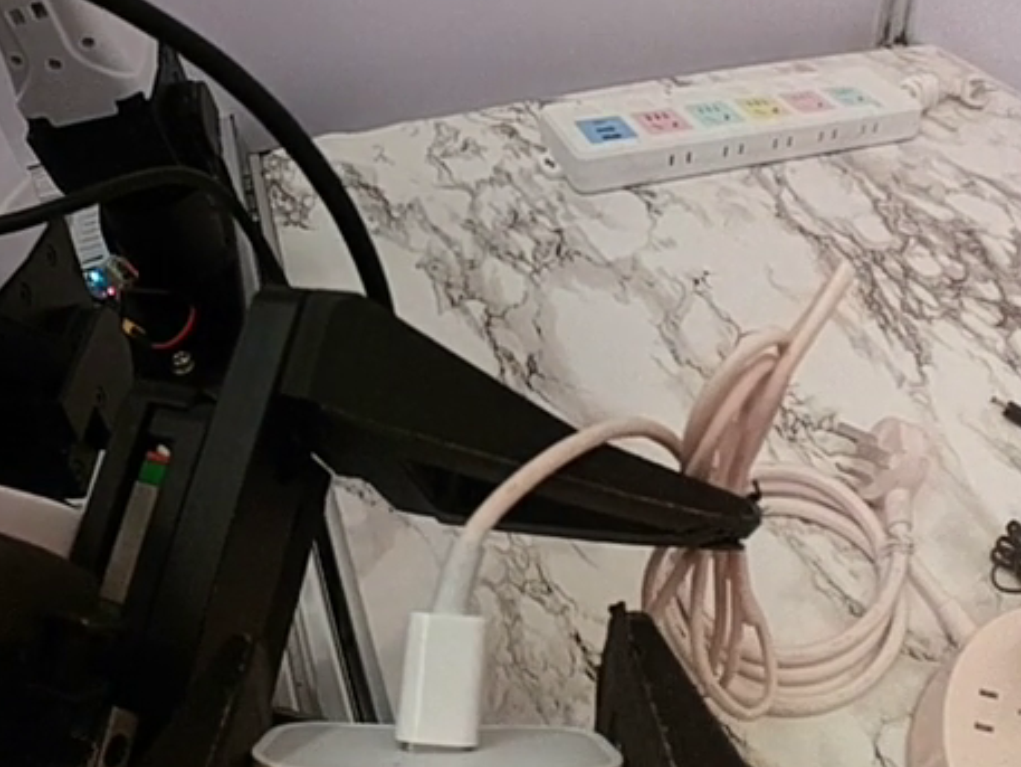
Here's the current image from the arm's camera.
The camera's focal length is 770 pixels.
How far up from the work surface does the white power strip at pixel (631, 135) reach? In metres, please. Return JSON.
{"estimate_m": 0.031}
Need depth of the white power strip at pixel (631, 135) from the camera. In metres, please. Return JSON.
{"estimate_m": 0.478}
